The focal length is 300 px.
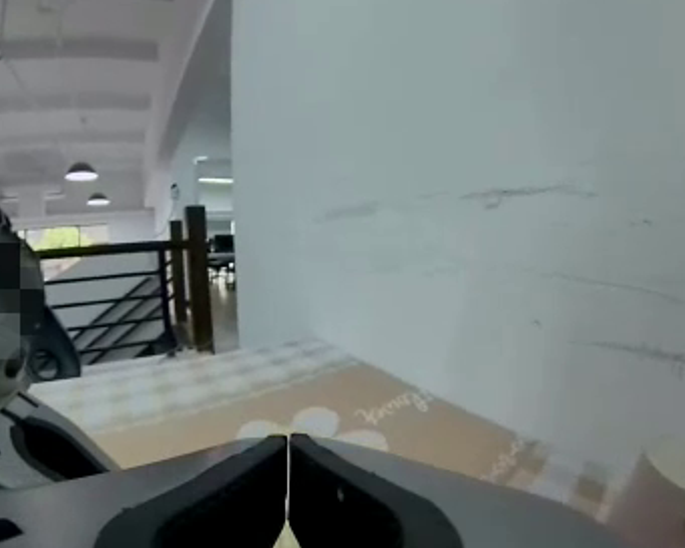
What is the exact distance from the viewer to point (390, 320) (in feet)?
1.66

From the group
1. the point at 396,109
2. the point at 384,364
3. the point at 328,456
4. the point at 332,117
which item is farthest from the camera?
the point at 332,117

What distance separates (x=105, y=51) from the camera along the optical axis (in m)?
2.77

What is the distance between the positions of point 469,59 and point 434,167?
0.507ft

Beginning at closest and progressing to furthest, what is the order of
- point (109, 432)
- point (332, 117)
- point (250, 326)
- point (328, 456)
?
1. point (328, 456)
2. point (109, 432)
3. point (332, 117)
4. point (250, 326)

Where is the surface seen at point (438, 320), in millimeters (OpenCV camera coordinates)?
(139, 65, 432)

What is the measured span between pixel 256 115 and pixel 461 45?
0.72 metres

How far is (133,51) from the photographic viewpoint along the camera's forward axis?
298.9 cm

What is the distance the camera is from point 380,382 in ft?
1.57

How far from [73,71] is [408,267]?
5361 millimetres

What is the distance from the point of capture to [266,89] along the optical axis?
2.706 ft

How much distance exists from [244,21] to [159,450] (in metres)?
1.37

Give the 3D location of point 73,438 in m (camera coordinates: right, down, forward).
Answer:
(-0.150, 0.095, 0.117)

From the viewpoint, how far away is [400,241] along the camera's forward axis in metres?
0.48

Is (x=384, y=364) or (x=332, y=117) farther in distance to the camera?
(x=332, y=117)

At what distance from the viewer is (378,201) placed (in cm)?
51.4

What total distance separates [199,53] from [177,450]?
81.72 inches

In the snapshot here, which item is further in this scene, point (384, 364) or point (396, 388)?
point (384, 364)

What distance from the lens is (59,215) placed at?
4029 mm

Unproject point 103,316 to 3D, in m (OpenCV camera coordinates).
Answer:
(-2.430, 0.422, 2.493)

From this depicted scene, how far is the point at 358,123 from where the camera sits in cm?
53.5

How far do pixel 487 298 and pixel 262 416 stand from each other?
0.33 m

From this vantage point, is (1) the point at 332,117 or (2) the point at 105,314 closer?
(1) the point at 332,117
